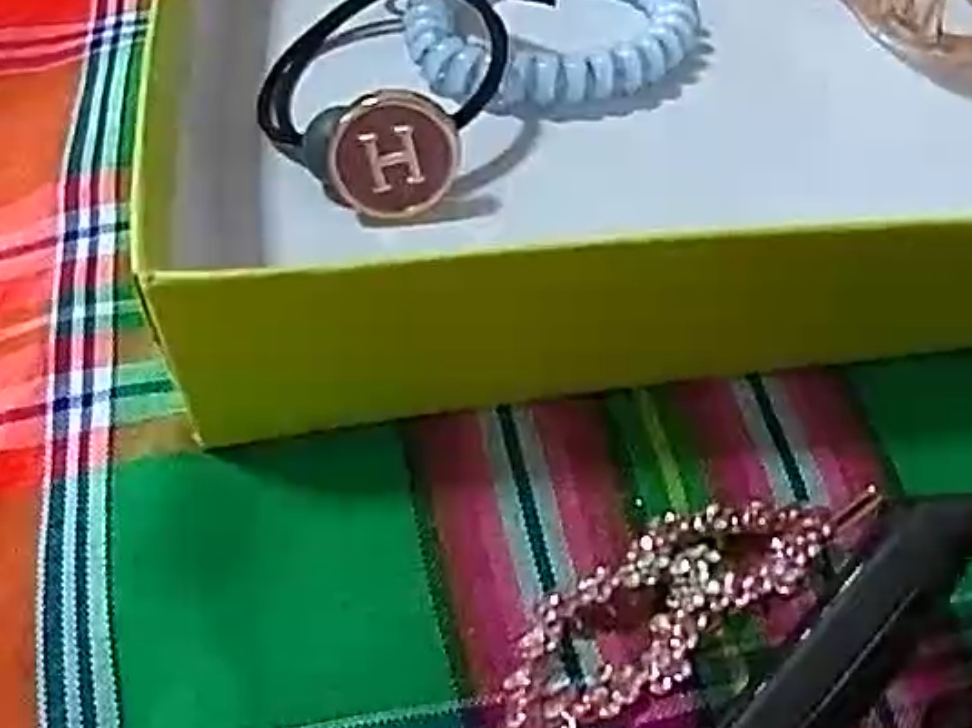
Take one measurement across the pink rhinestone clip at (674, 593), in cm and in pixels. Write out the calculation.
Physical size ≈ 1.6 cm
Edges: (635, 538), (705, 637)
Size in the image = √((705 − 635)² + (637 − 538)²) = 121 px
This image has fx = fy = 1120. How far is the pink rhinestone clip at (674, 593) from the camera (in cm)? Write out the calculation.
Depth = focal length × physical size / size in the image = 1120 × 1.6 / 121 = 14.8 cm
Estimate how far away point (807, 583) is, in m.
0.14
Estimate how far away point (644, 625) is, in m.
0.14
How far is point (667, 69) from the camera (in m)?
0.19
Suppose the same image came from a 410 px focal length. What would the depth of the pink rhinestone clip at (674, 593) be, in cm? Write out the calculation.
Depth = focal length × physical size / size in the image = 410 × 1.6 / 121 = 5.4 cm
